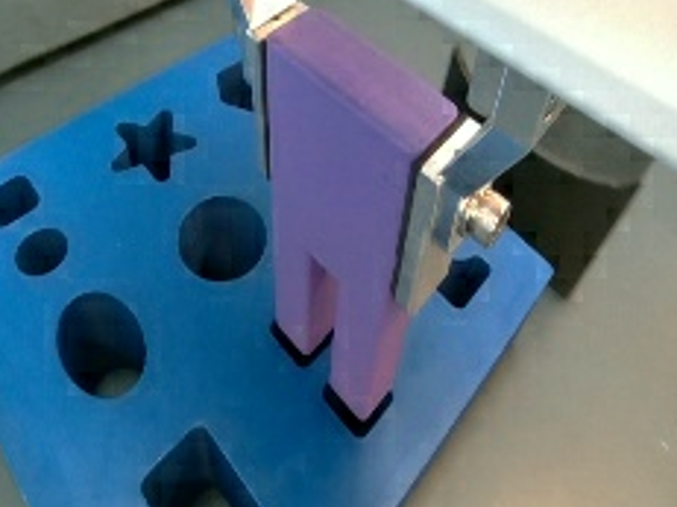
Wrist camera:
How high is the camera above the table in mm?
214 millimetres
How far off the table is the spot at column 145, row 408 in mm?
48 millimetres
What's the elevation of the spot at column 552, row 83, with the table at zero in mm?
177 millimetres
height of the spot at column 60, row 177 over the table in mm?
49 millimetres
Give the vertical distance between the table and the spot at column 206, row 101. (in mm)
49 millimetres
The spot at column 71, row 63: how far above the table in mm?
0 millimetres
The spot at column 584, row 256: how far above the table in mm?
27 millimetres
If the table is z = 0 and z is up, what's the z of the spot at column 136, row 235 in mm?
49 millimetres
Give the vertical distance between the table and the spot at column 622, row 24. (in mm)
185 millimetres
